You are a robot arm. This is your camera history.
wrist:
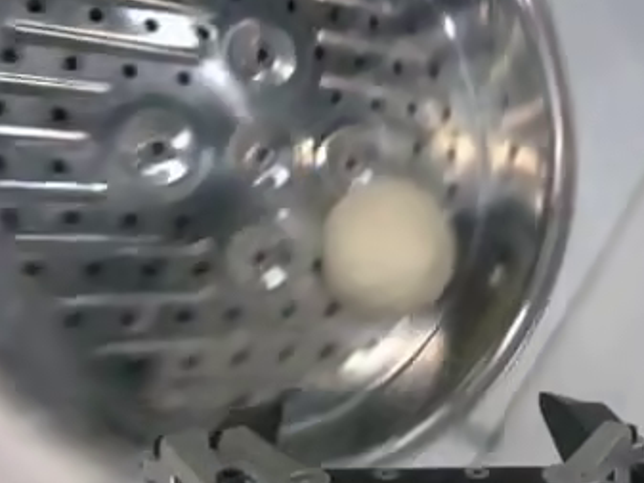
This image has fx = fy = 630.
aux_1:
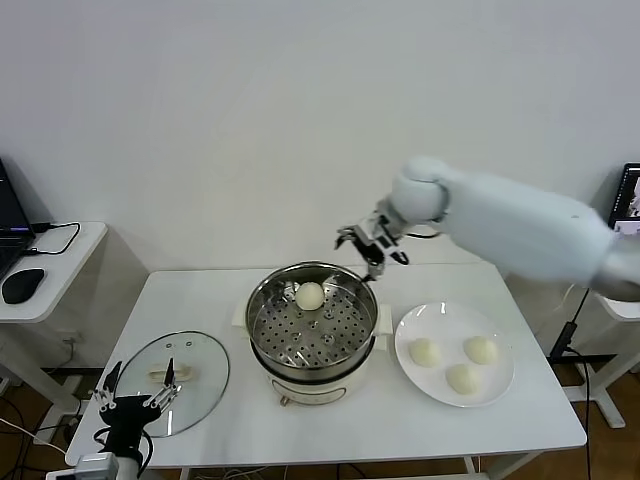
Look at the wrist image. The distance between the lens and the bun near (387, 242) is 307 mm.
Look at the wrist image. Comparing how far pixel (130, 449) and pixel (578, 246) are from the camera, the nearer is pixel (130, 449).
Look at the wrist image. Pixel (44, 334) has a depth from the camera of 291 mm.
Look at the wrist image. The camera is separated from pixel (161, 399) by 313 mm.
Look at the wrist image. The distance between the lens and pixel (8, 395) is 239 mm.
